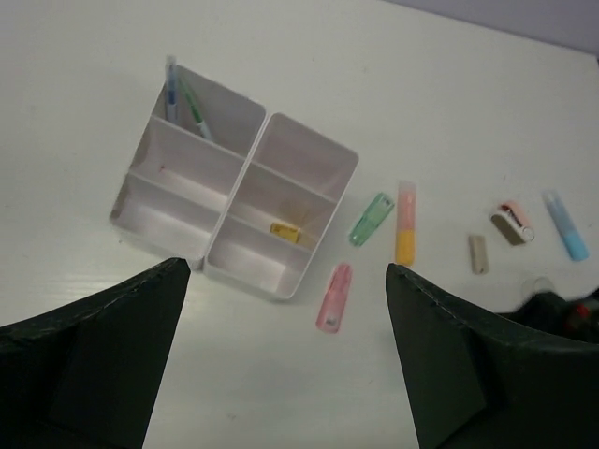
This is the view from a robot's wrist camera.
Between pixel [322, 56] and pixel [187, 180], the one closer to the camera is pixel [187, 180].
Between pixel [349, 296] and pixel [427, 427], the nearer to the camera turns out to be pixel [427, 427].
Between pixel [329, 170] and pixel [538, 41], the object deeper in the scene is pixel [538, 41].
